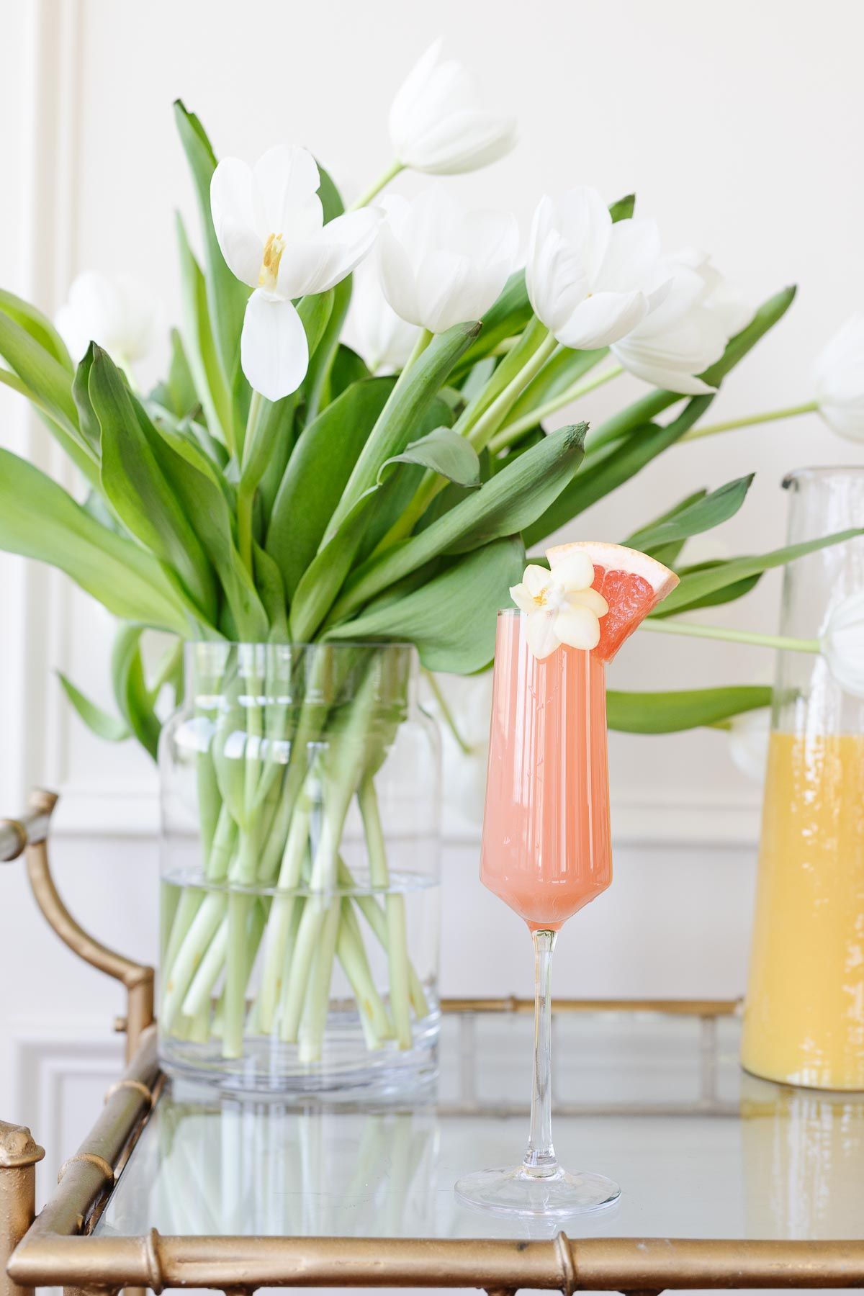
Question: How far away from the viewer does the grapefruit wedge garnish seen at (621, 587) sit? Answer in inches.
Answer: About 30in.

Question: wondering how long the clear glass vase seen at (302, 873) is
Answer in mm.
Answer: It's about 209mm long.

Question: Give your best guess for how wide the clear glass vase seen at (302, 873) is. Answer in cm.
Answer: Around 13cm, I'd say.

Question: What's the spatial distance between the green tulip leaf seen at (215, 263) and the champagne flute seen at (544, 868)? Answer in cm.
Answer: That's roughly 33cm.

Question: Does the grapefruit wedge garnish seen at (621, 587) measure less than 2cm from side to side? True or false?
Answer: false

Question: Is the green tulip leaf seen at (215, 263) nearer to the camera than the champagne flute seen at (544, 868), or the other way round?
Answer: Looks like the champagne flute.

